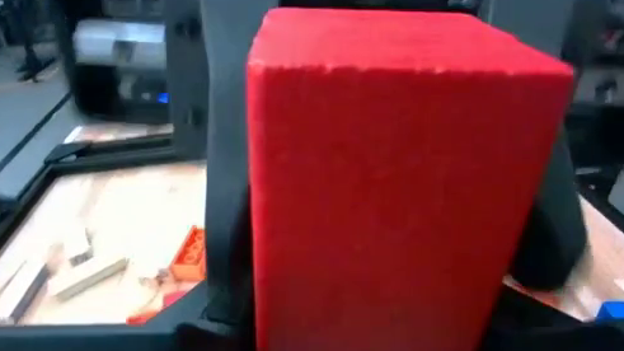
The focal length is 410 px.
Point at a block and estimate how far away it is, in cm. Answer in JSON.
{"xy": [392, 195], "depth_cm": 4.8}
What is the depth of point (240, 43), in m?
0.09
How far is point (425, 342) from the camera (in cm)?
5.9
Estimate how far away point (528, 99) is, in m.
0.04
